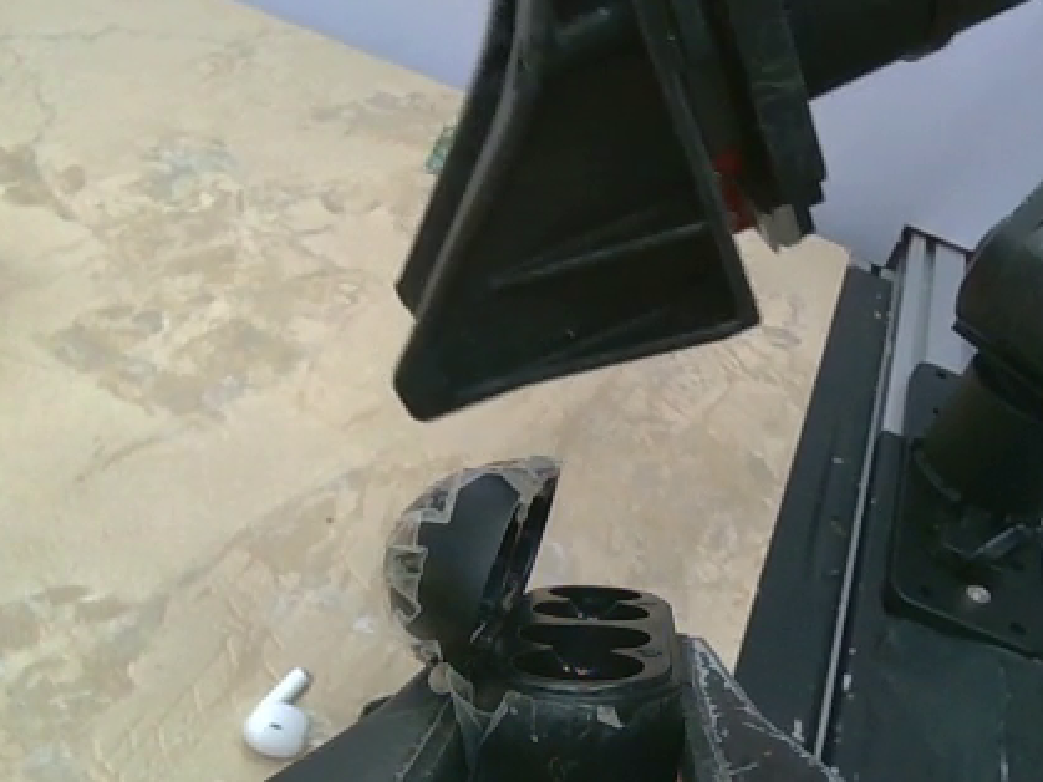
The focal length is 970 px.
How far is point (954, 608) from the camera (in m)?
0.396
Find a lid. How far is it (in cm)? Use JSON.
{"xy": [464, 546], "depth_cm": 10.6}
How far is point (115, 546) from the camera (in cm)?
31.6
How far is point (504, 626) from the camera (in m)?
0.116
